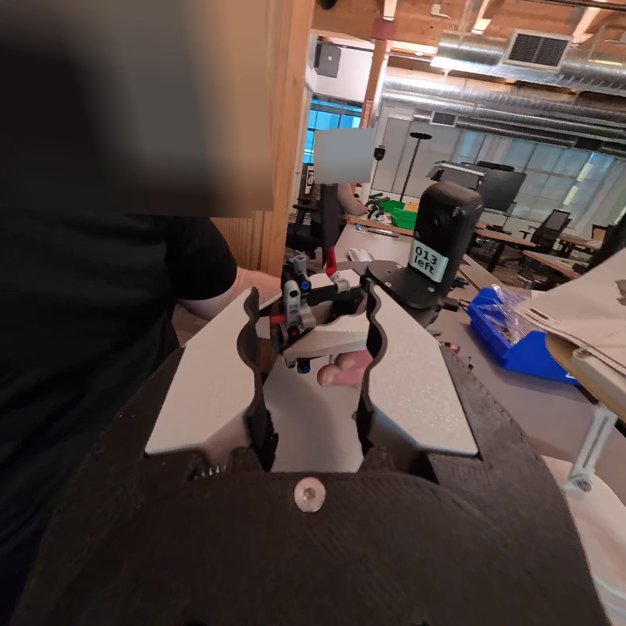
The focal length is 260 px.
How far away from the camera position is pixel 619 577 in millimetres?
244

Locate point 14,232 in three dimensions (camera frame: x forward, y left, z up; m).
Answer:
(0.151, 0.172, 0.046)

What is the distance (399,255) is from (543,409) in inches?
37.21

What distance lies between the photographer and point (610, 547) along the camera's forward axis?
0.870 ft

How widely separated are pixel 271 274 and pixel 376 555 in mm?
744

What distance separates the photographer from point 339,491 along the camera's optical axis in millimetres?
50

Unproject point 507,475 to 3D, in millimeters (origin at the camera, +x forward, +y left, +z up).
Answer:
(56, -42, -35)

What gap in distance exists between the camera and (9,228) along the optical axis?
5.89 inches

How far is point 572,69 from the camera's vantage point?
328.7 cm

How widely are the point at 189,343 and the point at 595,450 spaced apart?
1.406 ft

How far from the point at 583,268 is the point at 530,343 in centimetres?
240.6

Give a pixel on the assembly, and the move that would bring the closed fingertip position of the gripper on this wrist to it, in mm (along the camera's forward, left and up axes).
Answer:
[294,311], offset (7, 12, -14)

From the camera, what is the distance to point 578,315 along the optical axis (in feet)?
1.00

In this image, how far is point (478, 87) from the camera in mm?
4891

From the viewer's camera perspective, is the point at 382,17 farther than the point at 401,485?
Yes

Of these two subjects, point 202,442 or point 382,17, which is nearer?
point 202,442

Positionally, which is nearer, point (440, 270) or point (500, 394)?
point (440, 270)

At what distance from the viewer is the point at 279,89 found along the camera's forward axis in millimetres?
528

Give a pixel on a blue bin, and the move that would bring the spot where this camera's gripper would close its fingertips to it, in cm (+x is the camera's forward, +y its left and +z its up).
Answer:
(498, 338), offset (39.3, -38.5, -6.8)
